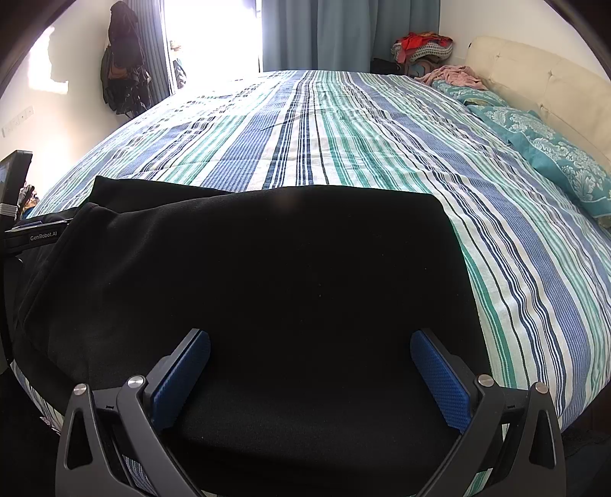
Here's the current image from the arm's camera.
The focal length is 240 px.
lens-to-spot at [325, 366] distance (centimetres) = 9.4
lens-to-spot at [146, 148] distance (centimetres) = 34.1
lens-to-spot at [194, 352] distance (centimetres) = 8.5
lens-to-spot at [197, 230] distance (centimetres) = 13.1
